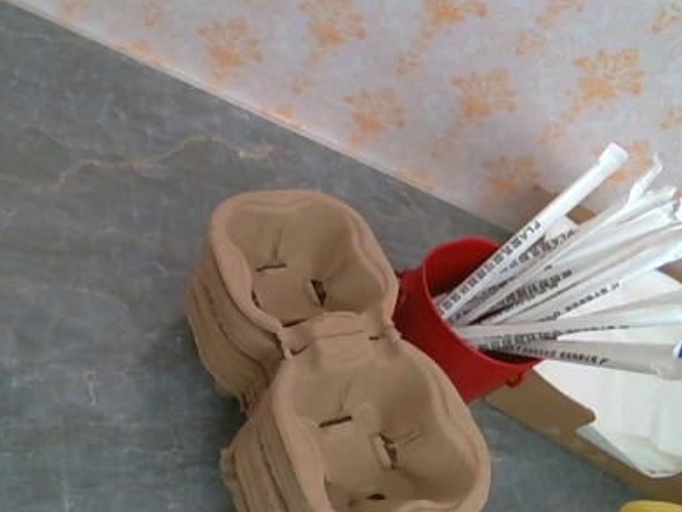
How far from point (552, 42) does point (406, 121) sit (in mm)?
135

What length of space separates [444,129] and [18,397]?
42.6 centimetres

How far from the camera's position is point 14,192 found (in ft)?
1.51

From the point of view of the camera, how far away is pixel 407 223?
2.037ft

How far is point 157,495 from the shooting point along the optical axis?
0.39 meters

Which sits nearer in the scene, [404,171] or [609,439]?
[609,439]

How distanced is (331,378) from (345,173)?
0.29 m

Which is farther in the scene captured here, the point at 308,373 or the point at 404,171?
the point at 404,171

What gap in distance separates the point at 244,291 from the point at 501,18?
12.84 inches

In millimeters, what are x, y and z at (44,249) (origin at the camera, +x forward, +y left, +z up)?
(447, 202, 4)

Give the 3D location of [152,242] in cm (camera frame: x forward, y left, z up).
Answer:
(48.9, 13.8, 1.0)

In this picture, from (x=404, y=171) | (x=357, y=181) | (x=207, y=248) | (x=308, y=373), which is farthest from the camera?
(x=404, y=171)

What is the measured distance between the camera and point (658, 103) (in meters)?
0.59

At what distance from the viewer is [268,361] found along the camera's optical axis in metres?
0.37

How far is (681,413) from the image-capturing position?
1.838ft

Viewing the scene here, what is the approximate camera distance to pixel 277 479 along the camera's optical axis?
329 mm

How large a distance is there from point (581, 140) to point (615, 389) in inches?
8.57

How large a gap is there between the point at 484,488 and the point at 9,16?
513mm

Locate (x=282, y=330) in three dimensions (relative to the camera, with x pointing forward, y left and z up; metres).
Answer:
(0.358, 0.031, -0.039)

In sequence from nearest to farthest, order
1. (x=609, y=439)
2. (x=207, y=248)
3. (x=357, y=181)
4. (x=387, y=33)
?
1. (x=207, y=248)
2. (x=609, y=439)
3. (x=387, y=33)
4. (x=357, y=181)

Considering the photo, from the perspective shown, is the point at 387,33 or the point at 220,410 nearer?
the point at 220,410

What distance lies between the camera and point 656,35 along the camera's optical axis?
1.807 feet

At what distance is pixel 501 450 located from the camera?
527 mm
